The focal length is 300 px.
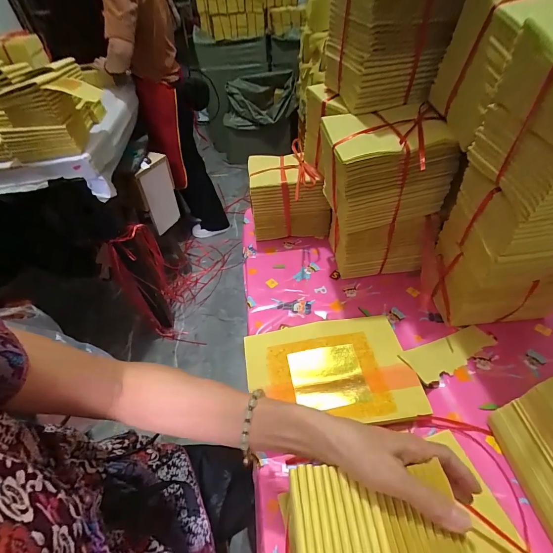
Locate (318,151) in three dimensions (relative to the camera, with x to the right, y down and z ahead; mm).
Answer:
(75, -223, 540)

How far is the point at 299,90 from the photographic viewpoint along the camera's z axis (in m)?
2.012

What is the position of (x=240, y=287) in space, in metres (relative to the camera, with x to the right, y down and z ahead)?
(-0.185, 0.055, 1.558)

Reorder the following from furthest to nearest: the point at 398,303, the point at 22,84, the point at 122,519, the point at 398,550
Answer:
the point at 22,84
the point at 398,303
the point at 122,519
the point at 398,550

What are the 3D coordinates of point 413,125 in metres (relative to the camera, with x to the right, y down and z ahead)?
(0.184, -0.203, 0.407)

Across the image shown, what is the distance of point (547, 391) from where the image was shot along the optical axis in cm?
30.4

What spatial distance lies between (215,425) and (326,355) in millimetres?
199

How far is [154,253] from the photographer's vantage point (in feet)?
3.945

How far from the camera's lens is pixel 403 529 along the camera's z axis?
238 mm

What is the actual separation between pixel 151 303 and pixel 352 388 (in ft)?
3.474

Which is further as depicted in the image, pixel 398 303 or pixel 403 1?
pixel 398 303

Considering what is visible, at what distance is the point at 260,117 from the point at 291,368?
83.37 inches

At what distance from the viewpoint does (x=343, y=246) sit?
0.527 m

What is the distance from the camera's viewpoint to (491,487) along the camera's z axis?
0.350 metres

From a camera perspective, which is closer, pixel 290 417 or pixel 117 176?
pixel 290 417

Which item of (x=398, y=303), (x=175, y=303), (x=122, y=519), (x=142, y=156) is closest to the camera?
(x=122, y=519)

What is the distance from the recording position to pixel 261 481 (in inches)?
14.34

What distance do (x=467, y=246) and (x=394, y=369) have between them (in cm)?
19.8

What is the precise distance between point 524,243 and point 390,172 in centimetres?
17.3

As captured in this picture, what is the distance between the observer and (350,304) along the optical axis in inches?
21.11

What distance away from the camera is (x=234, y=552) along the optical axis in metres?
0.883

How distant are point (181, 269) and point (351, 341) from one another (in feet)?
4.359

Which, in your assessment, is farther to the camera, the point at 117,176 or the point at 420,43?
the point at 117,176
